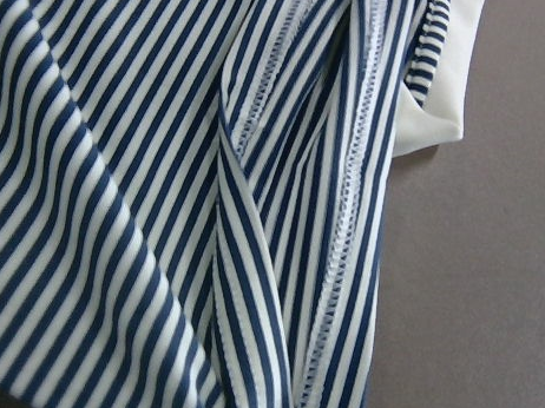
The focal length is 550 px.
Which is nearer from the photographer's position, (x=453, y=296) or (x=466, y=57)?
(x=453, y=296)

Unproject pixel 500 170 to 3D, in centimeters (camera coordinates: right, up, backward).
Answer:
(10.1, 1.5, -24.0)

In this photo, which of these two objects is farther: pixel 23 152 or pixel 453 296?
pixel 453 296

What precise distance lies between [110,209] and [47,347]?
44 millimetres

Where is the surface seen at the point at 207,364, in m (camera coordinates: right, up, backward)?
(-0.020, -0.050, -0.172)

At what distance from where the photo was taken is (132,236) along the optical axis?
17.0cm

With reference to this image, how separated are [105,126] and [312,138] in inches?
2.91

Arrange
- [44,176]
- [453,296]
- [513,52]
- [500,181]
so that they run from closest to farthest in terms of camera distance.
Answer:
[44,176] → [453,296] → [500,181] → [513,52]

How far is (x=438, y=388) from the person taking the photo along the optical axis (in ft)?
0.658

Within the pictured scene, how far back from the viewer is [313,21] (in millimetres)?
219

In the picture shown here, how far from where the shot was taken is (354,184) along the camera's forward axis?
19.7cm

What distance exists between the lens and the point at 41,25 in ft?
0.636

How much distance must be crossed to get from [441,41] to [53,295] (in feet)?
0.630

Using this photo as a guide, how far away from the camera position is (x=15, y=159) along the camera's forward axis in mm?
173

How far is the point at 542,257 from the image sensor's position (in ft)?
0.765

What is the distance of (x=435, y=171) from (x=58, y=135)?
0.147 m

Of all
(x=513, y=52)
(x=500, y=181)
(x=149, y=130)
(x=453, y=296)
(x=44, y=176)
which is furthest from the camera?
(x=513, y=52)

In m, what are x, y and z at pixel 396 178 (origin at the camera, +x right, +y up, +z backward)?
(0.051, 0.010, -0.221)

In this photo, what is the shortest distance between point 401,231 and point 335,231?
0.124 ft

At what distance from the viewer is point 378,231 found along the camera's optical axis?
19.7 centimetres

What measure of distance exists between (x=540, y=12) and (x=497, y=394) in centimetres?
19.5

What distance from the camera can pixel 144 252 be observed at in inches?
6.67

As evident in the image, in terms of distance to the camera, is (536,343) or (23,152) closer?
(23,152)
